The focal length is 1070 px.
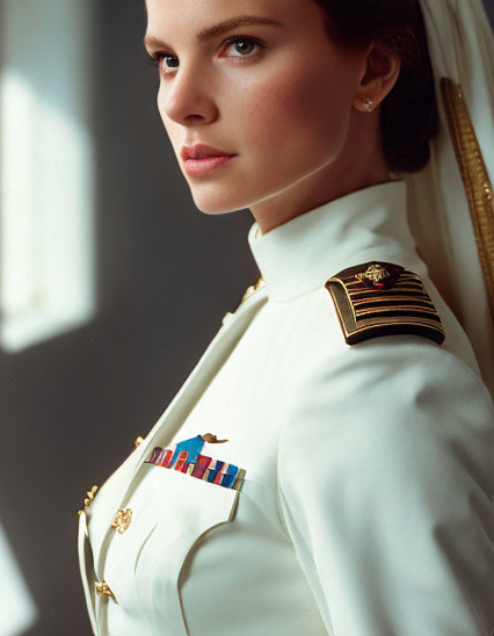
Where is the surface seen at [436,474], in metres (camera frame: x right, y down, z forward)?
(0.15, 0.12, 0.85)

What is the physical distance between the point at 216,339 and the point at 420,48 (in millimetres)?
361

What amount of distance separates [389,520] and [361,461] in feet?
0.17

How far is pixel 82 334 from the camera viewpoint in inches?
62.9

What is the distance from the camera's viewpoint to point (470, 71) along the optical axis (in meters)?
1.06

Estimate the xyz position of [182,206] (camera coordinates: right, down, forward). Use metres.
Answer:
(-0.10, -0.17, 1.60)

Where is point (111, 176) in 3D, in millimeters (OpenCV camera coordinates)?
(-204, -213, 1598)

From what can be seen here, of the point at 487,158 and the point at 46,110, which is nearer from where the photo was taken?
the point at 487,158

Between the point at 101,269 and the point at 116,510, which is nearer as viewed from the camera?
the point at 116,510

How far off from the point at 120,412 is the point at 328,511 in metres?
0.79

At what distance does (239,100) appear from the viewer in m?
0.96

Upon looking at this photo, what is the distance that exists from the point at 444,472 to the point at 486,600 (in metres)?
0.11

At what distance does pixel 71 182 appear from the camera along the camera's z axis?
160cm

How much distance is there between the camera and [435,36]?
1.05 metres

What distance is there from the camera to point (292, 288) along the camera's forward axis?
105cm

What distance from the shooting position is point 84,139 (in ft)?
5.23

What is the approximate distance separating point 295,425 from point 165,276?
73cm

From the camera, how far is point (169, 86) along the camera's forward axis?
102 cm

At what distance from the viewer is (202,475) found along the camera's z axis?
0.96 m

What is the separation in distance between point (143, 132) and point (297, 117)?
0.67 metres

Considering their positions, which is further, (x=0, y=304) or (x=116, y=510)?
(x=0, y=304)
